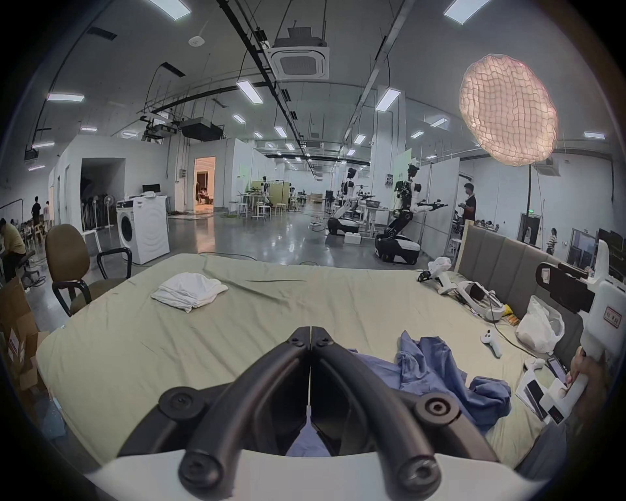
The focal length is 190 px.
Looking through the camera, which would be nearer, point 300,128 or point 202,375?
point 202,375

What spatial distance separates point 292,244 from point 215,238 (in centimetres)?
156.4

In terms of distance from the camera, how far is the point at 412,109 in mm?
4633

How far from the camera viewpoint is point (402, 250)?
8.223 feet

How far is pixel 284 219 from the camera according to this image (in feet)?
17.708

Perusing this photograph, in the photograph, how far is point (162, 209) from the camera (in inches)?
74.32

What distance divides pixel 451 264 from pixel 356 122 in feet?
22.843

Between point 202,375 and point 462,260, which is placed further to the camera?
point 462,260

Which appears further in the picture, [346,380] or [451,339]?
[451,339]

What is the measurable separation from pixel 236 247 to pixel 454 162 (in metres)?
3.719

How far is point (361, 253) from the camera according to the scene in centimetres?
299.8

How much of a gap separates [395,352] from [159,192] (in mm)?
7790

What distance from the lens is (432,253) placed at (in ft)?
9.309

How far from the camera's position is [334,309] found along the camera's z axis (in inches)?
25.55

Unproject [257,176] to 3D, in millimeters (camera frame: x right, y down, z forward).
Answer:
(-2246, -2952, 6762)

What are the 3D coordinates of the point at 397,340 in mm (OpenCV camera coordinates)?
(262, 278, 492)

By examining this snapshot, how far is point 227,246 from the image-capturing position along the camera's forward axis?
2.851 meters

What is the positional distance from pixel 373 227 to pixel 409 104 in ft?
16.374

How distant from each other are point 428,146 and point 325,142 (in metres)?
4.252

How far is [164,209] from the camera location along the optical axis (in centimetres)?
191.5

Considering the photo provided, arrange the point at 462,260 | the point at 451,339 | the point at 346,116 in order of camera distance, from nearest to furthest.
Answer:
the point at 451,339
the point at 462,260
the point at 346,116

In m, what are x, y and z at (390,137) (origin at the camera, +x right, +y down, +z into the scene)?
(2.501, -3.706, 4.980)

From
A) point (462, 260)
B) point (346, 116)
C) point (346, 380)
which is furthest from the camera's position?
point (346, 116)
